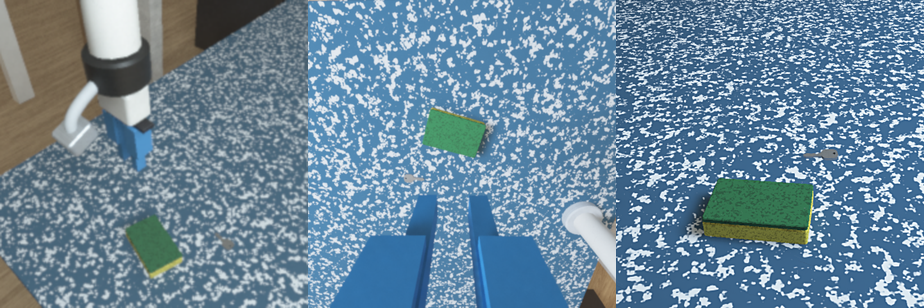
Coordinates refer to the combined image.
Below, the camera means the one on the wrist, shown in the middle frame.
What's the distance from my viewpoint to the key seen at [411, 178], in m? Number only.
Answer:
0.400
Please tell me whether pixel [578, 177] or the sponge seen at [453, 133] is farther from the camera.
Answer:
pixel [578, 177]
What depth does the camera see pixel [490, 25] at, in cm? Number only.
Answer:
29.8
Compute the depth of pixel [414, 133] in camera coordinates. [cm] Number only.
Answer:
36.3
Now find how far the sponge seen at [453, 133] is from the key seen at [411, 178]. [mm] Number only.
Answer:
148
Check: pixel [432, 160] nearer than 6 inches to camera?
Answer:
No
